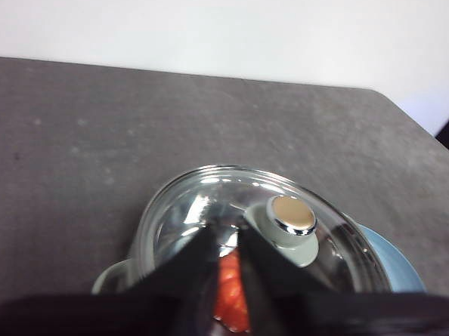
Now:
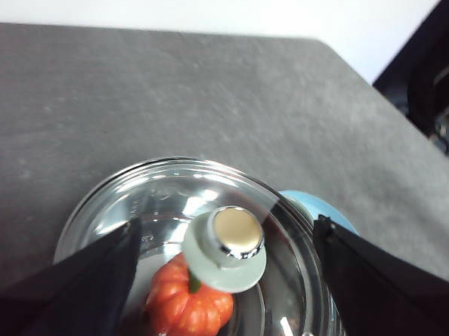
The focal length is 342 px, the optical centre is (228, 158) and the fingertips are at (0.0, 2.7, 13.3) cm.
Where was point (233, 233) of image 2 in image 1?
[289, 214]
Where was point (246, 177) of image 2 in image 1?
[299, 187]
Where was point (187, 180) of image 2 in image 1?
[246, 190]
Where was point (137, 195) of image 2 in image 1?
[204, 194]
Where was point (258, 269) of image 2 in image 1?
[311, 251]
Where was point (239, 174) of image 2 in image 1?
[293, 185]
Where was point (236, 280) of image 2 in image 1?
[290, 257]
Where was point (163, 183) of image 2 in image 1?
[226, 189]
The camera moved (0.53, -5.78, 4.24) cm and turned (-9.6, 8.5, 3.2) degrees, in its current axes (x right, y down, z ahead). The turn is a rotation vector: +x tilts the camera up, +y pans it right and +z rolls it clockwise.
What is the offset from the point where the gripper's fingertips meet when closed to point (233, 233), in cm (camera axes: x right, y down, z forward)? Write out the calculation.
Same point in image 1: (289, 214)
Lens distortion: small
Without the rotation = (289, 214) rotated by (9.6, -8.5, -3.2) degrees = (238, 154)
Disparity in y = 154 − 233 = -79 px
Pixels from centre = 154 − 158 = -4 px
Depth = (focal length × move down − pixels from centre × move ahead) / disparity = (342 × (-5.78) − (-4) × 4.24) / (-79) = (-1976.76 − (-16.96)) / (-79) = -1959.8 / (-79) = 24.8 cm
Right of the camera = (x − centre x) × depth / focal length = (233 − 228) × 24.8 / 342 = 0.4 cm
Down from the camera = (y − centre y) × depth / focal length = (233 − 158) × 24.8 / 342 = 5.4 cm
From the fingertips = (right, down, depth) − fingertips = (0.4, 5.4, 24.8) − (0.0, 2.7, 13.3) = (0.4, 2.7, 11.5) cm
Is that point where the fingertips would close? no
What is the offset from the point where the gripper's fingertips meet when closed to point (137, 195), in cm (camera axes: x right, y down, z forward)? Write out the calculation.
Same point in image 1: (204, 194)
Lens distortion: small
Without the rotation = (204, 194) rotated by (9.6, -8.5, -3.2) degrees = (153, 139)
Disparity in y = 139 − 195 = -56 px
Pixels from centre = 139 − 158 = -19 px
Depth = (focal length × move down − pixels from centre × move ahead) / disparity = (342 × (-5.78) − (-19) × 4.24) / (-56) = (-1976.76 − (-80.56)) / (-56) = -1896.2 / (-56) = 33.9 cm
Right of the camera = (x − centre x) × depth / focal length = (137 − 228) × 33.9 / 342 = -9.0 cm
Down from the camera = (y − centre y) × depth / focal length = (195 − 158) × 33.9 / 342 = 3.7 cm
From the fingertips = (right, down, depth) − fingertips = (-9.0, 3.7, 33.9) − (0.0, 2.7, 13.3) = (-9.0, 1.0, 20.6) cm
Is that point where the fingertips would close? no
